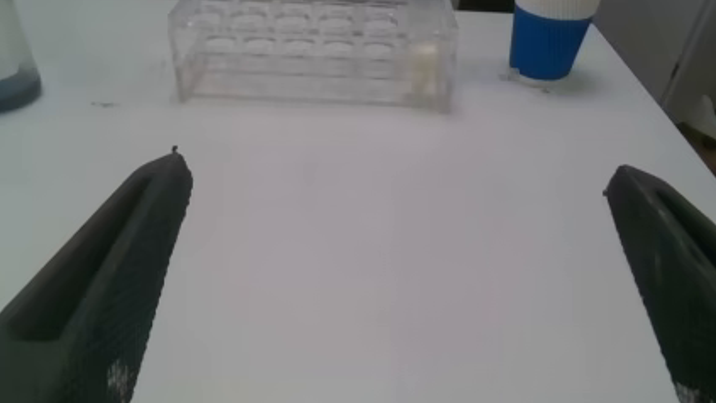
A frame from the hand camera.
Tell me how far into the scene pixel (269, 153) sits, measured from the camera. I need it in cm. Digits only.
42.4

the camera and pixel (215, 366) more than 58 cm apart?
No.

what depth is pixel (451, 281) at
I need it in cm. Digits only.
32.8

